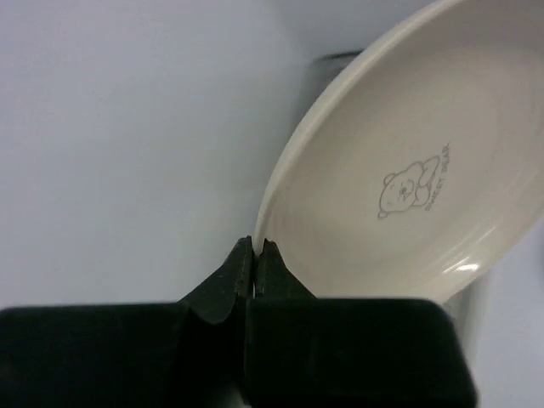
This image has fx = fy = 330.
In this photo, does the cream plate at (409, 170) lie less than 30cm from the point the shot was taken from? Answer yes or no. yes
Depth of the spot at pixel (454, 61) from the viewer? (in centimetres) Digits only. 13.3
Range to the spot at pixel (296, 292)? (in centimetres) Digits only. 8.5
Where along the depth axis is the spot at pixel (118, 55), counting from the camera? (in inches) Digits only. 15.1
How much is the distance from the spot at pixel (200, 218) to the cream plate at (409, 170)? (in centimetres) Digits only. 40.2
